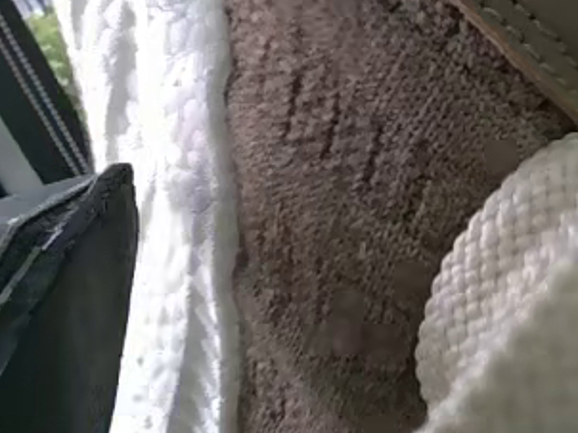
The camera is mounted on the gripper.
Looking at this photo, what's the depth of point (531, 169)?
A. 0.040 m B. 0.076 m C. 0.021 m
B.
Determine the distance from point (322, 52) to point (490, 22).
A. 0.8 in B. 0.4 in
A.
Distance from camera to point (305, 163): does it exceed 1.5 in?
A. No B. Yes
B.
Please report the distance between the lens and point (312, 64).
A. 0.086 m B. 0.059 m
A.
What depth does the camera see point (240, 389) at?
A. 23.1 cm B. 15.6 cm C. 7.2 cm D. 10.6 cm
D.
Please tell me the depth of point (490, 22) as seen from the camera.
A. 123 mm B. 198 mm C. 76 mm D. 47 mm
C.
